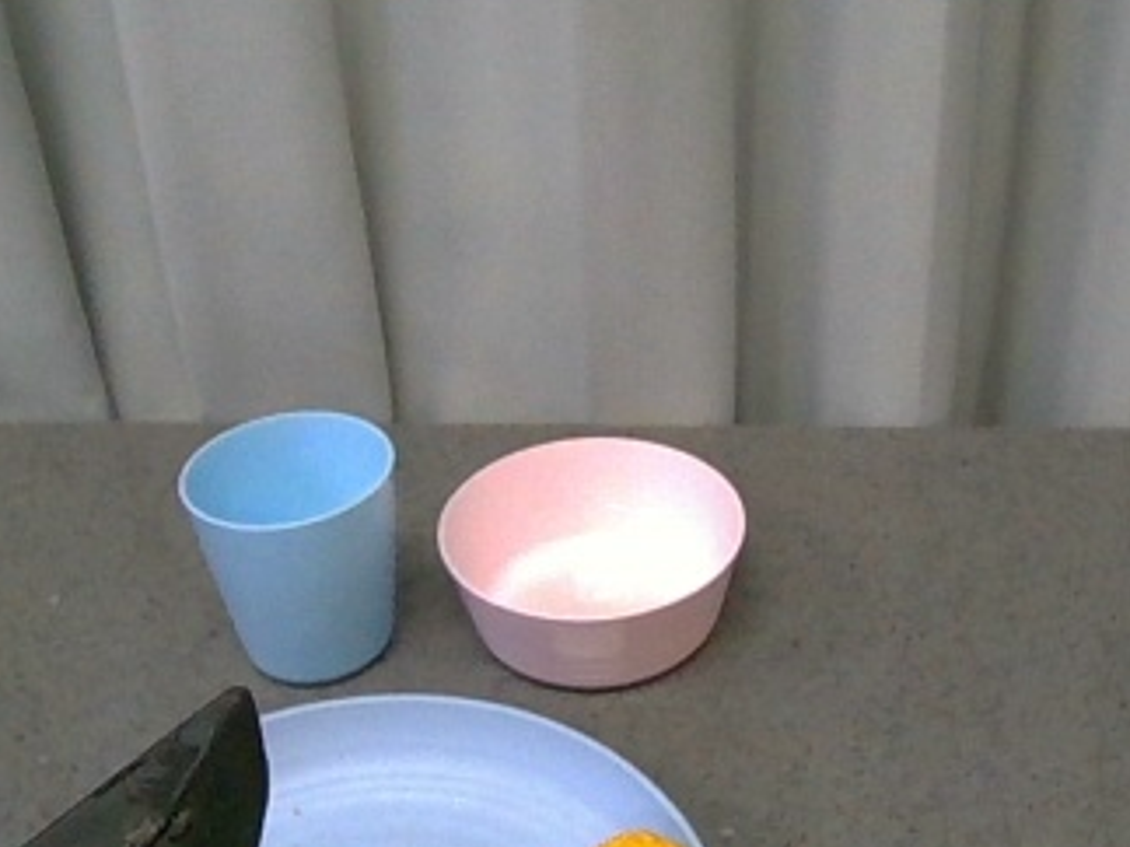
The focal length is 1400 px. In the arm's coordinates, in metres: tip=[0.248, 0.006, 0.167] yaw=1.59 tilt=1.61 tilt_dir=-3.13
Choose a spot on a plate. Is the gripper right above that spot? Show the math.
Plate: at (428, 817)
Going straight down, the gripper lands: below the image
Gap right in the image ≈ -0.107 m
Gap up in the image ≈ 0.273 m
Image right, in the arm's axes = (cos(yaw), sin(yaw)) = (cos(1.59), sin(1.59)) = (-0.019, 1.000)
Image up, in the arm's axes = (-sin(yaw), cos(yaw)) = (-1.000, -0.019)
Move = gap right × image right + gap up × image up = -0.107 × (-0.019, 1.000) + 0.273 × (-1.000, -0.019) = (-0.271, -0.112) m
New position = tip + move = (0.248, 0.006) + (-0.271, -0.112) = (-0.023, -0.106) m
Distance to move = √((-0.271)² + (-0.112)²) = 0.293 m
Lined up (within 0.02 m)? 0.293 ≥ 0.02, so no
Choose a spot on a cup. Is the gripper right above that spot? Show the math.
Cup: at (288, 533)
Going straight down, the gripper lands: below the image
Gap right in the image ≈ -0.160 m
Gap up in the image ≈ 0.337 m
Image right, in the arm's axes = (cos(yaw), sin(yaw)) = (cos(1.59), sin(1.59)) = (-0.019, 1.000)
Image up, in the arm's axes = (-sin(yaw), cos(yaw)) = (-1.000, -0.019)
Move = gap right × image right + gap up × image up = -0.160 × (-0.019, 1.000) + 0.337 × (-1.000, -0.019) = (-0.334, -0.166) m
New position = tip + move = (0.248, 0.006) + (-0.334, -0.166) = (-0.086, -0.160) m
Distance to move = √((-0.334)² + (-0.166)²) = 0.373 m
Lined up (within 0.02 m)? 0.373 ≥ 0.02, so no
